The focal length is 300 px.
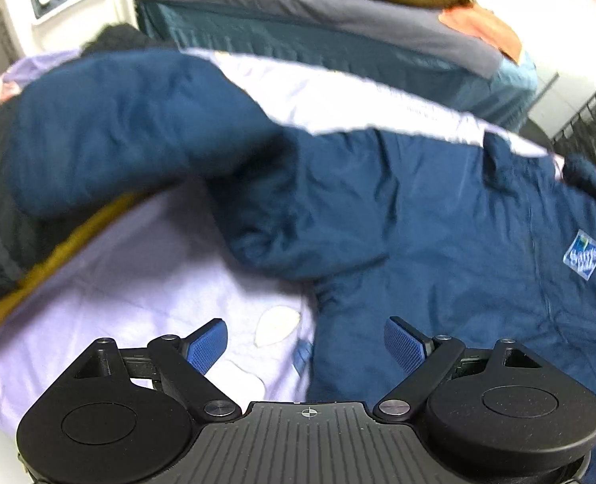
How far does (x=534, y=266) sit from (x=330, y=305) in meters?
0.282

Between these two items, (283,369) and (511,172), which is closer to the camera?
(283,369)

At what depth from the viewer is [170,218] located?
1.039 ft

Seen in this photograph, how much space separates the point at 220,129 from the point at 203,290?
0.179m

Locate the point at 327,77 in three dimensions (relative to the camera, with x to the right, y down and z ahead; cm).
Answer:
(5.1, -29.1, 46.9)

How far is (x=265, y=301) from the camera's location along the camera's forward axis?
11.38 inches

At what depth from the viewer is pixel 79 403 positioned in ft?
0.163

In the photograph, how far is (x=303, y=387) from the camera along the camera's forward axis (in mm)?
251

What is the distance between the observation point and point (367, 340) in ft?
0.902

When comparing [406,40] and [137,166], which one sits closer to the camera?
[137,166]

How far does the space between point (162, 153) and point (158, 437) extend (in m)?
0.152

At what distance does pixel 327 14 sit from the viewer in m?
0.668

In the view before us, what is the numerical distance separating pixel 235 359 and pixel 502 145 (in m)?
0.492

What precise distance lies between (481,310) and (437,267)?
73mm

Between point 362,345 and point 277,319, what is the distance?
8.6 centimetres

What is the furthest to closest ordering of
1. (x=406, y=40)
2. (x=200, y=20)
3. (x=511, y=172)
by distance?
(x=200, y=20) > (x=406, y=40) > (x=511, y=172)

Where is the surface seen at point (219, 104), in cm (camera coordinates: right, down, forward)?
(-5.2, -9.1, 17.8)

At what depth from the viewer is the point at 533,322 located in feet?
0.925

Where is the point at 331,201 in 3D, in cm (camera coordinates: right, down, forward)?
(3.4, -4.2, 30.4)

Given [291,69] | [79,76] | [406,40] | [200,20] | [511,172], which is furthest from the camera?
[200,20]

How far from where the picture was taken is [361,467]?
0.042 metres

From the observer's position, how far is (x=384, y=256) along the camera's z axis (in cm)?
30.6

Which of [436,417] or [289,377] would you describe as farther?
[289,377]
